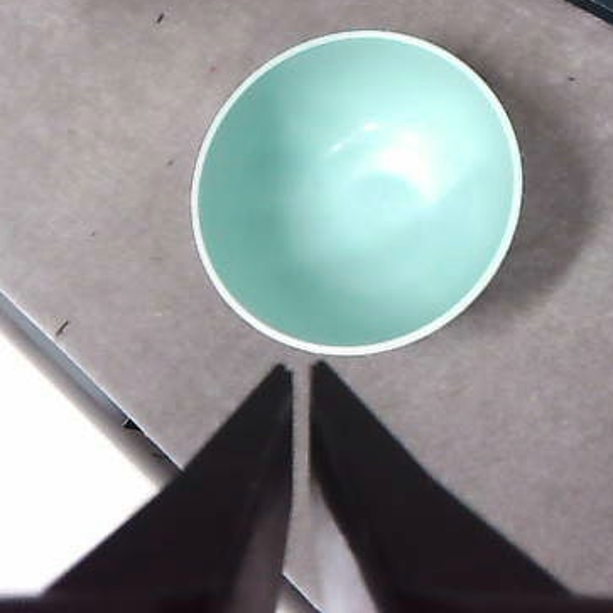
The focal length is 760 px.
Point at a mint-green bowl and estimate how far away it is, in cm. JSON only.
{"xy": [360, 183], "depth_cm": 33.2}
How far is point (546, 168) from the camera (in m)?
0.311
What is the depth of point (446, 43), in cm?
33.7
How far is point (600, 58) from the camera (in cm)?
31.4
